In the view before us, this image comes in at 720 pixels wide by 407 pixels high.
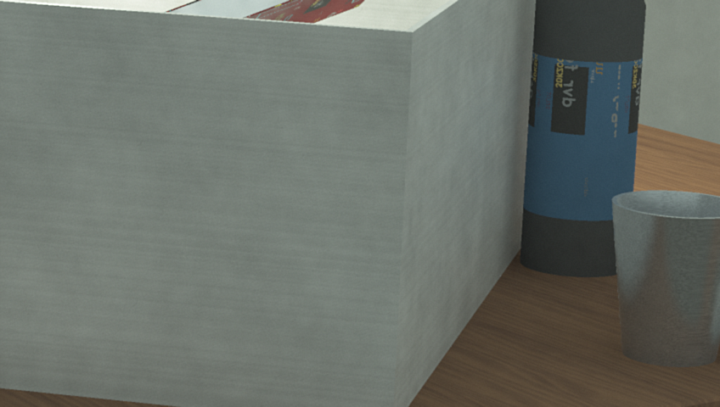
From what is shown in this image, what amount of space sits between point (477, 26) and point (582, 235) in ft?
0.829

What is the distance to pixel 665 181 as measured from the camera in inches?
87.55

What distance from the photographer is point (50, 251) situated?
1.512 meters

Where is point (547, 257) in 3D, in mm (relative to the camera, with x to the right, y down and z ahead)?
(129, 37, 1876)

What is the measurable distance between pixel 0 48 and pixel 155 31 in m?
0.090

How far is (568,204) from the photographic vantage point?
186.3 cm

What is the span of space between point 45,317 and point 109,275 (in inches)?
1.80

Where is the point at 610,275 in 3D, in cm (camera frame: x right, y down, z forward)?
(17.3, 5.0, 188.0)

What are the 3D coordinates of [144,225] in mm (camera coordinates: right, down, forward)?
(-119, 12, 1498)

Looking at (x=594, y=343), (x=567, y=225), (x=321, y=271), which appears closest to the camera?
(x=321, y=271)

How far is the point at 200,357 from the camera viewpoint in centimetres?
150.6

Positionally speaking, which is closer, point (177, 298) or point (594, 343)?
point (177, 298)

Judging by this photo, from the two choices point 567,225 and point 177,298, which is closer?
point 177,298

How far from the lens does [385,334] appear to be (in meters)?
1.481

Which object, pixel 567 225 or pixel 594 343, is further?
pixel 567 225

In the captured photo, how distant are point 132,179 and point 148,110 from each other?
4.0cm

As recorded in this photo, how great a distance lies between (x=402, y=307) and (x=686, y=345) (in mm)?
234

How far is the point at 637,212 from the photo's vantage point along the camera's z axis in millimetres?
1628

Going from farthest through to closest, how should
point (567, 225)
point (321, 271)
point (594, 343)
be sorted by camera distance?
point (567, 225) → point (594, 343) → point (321, 271)

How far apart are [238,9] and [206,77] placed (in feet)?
1.063

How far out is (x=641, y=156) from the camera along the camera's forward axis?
233.1 cm

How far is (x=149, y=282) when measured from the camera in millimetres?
1503

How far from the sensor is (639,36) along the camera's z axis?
6.094ft
